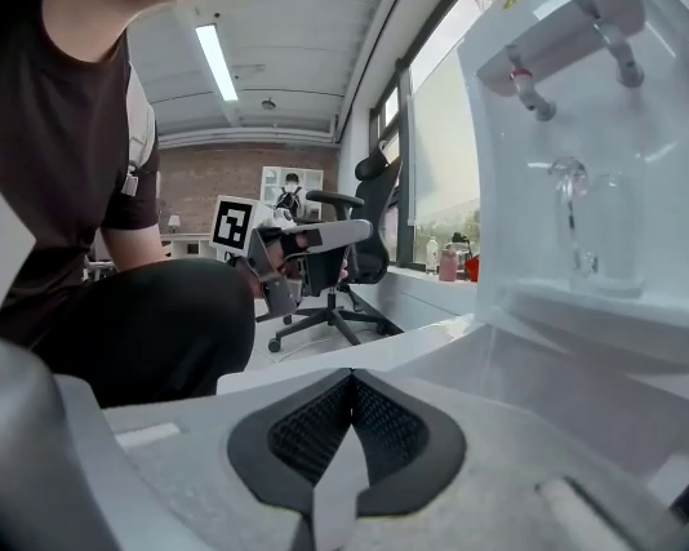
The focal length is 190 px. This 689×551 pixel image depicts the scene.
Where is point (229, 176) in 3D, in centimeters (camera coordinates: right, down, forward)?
(-218.6, -185.2, 316.5)

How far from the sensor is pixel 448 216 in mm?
1112

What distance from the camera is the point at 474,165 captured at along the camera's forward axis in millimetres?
864

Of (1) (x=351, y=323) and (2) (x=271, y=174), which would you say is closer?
(1) (x=351, y=323)

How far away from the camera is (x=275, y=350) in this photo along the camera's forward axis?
0.870m

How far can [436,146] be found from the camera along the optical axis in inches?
46.14

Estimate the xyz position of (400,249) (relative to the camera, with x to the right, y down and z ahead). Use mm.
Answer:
(463, -215, 1565)

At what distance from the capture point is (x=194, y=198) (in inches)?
122.26

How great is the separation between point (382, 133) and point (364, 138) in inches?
11.37

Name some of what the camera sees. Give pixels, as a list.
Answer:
- door [436,342]

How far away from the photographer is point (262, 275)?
0.224m

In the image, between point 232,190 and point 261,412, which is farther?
point 232,190

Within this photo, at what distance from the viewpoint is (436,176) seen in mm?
1209

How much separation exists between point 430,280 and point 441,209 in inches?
25.70

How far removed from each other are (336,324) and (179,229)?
155.21 inches

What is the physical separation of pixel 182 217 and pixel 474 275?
4508 millimetres

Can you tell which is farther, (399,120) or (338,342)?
(399,120)

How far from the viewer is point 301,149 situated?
3.236 m
